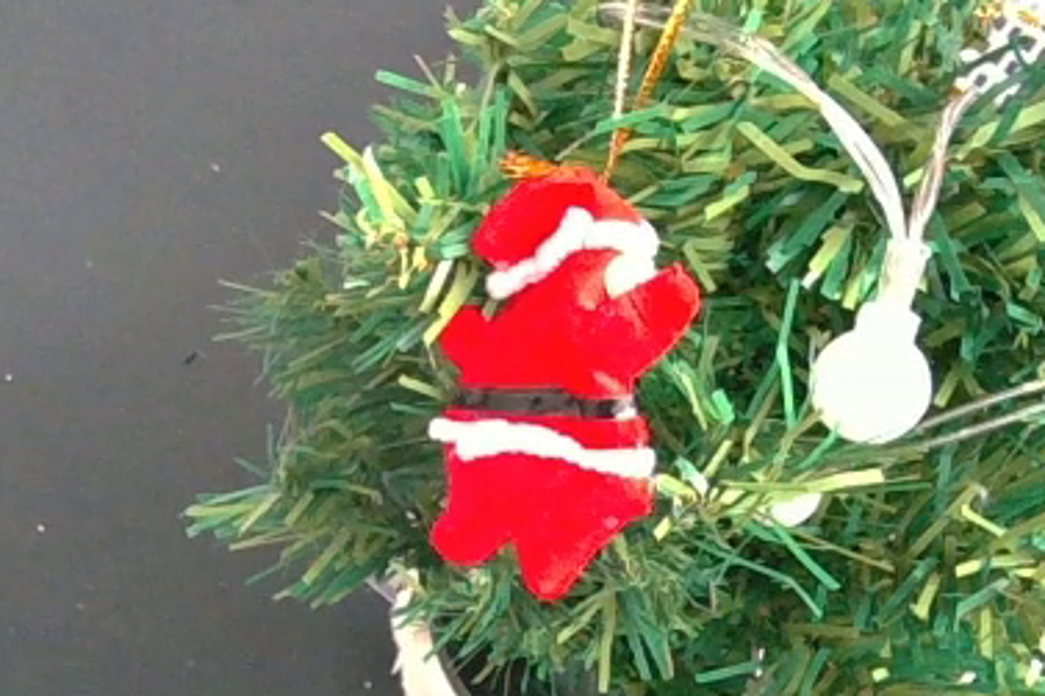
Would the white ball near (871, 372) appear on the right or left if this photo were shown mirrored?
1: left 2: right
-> 1
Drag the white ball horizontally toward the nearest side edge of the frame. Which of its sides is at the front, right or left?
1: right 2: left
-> 1
